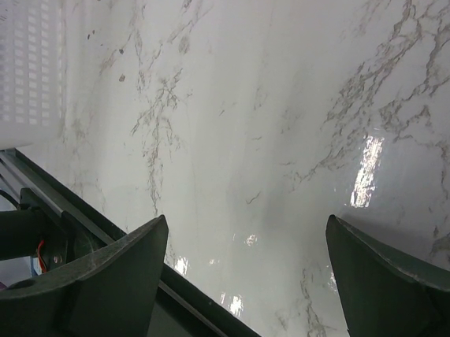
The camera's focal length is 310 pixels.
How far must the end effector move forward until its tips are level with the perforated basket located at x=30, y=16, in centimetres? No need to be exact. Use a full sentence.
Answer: The remaining forward travel before the fingers are even with the perforated basket located at x=30, y=16 is 29 centimetres.
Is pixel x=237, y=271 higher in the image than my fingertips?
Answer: No.
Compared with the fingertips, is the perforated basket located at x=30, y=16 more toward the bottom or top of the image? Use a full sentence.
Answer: The perforated basket located at x=30, y=16 is nearer the top of the image than the fingertips.
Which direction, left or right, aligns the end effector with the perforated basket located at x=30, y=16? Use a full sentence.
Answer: Relative to the gripper, the perforated basket located at x=30, y=16 is on the left.
